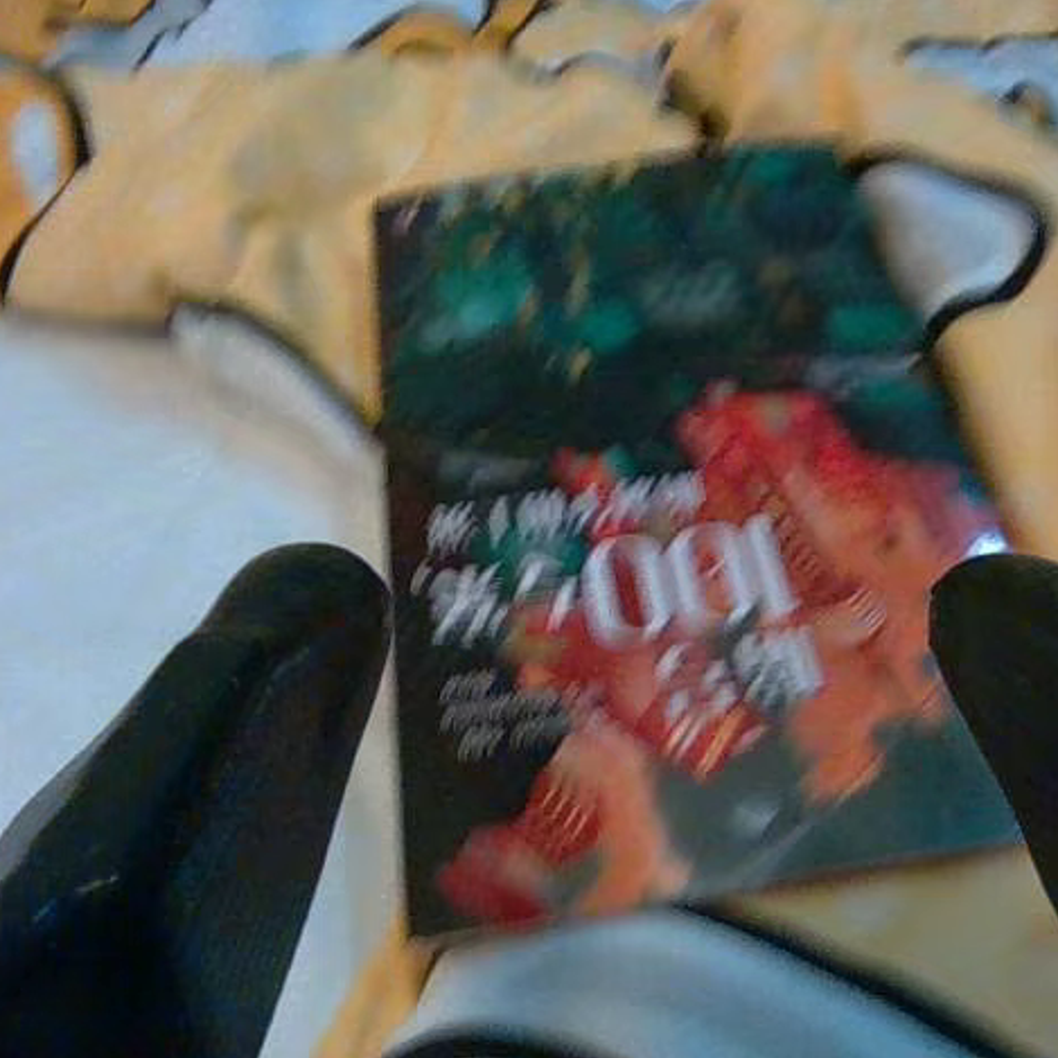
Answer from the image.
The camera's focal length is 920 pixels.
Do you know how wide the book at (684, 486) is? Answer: roughly 13.8 cm
